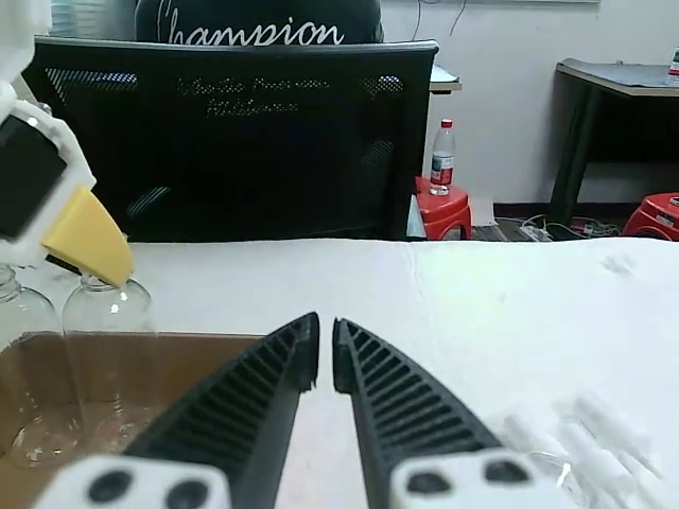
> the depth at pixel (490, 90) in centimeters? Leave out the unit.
203.4
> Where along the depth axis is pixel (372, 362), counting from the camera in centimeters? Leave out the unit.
11.6
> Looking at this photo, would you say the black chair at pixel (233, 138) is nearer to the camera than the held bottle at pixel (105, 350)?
No.
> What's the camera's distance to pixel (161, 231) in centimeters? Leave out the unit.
68.8
